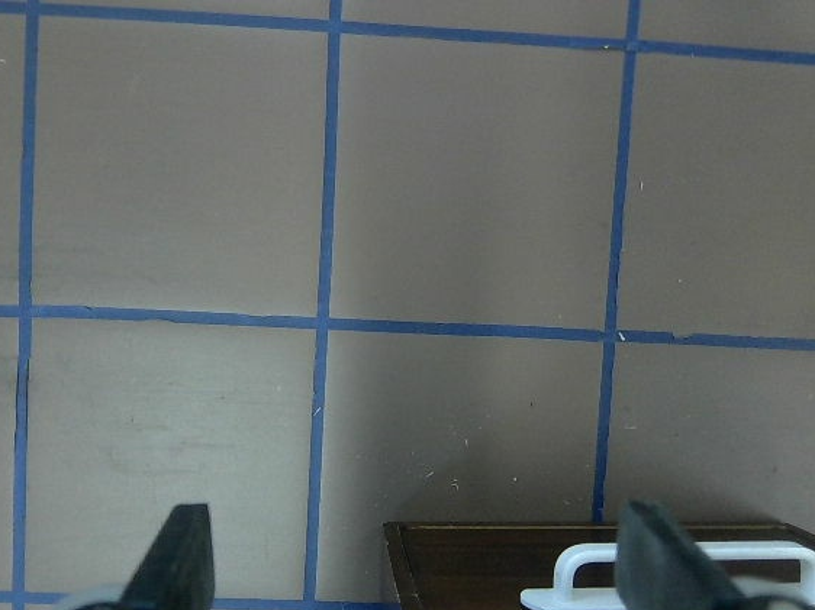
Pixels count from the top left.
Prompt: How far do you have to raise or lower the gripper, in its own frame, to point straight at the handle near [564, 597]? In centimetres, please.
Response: Move the gripper 15.5 cm down.

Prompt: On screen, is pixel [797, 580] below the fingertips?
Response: Yes.

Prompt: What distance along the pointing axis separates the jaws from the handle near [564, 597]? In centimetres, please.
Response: Something like 21.3 cm.

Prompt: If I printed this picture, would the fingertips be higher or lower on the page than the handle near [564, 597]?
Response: The fingertips are higher in the picture.

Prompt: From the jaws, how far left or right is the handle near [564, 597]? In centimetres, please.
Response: Something like 10.1 cm to the right.

